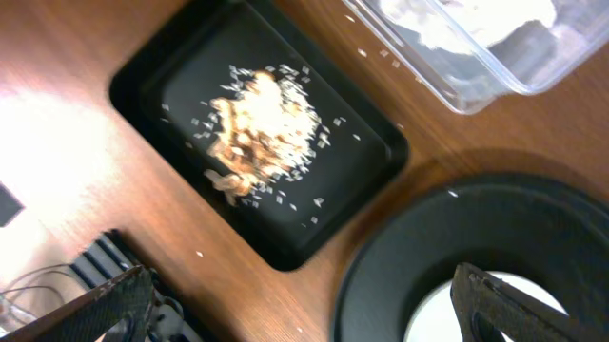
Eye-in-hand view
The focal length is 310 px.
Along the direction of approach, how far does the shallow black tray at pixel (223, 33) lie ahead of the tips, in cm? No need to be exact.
31 cm
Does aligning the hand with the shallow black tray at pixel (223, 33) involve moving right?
no
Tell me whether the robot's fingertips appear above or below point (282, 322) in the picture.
above
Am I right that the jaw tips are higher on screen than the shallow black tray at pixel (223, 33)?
no
